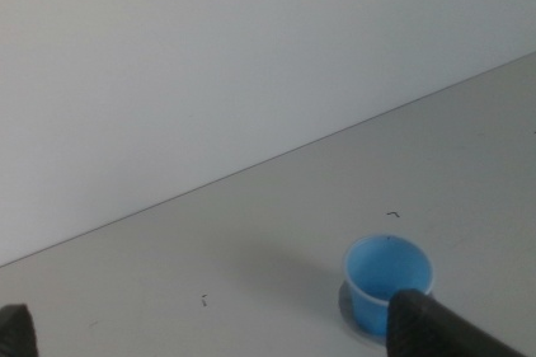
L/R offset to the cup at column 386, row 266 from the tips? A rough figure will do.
0.17 m to the right
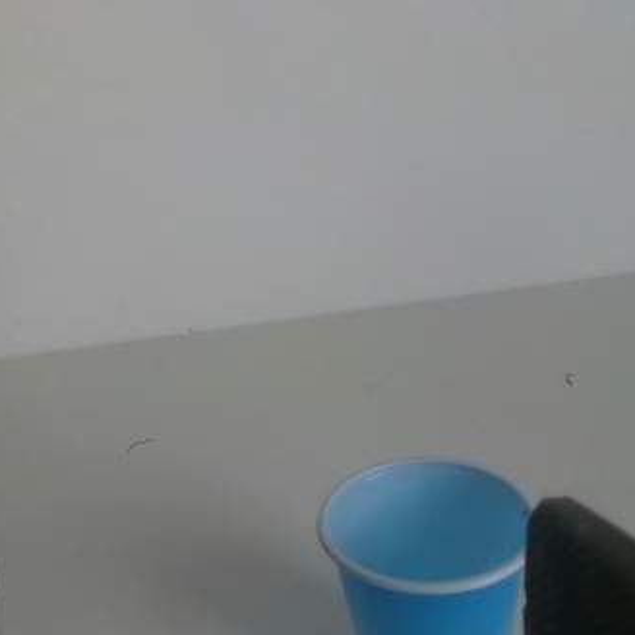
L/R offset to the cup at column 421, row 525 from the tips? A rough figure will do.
0.07 m to the right
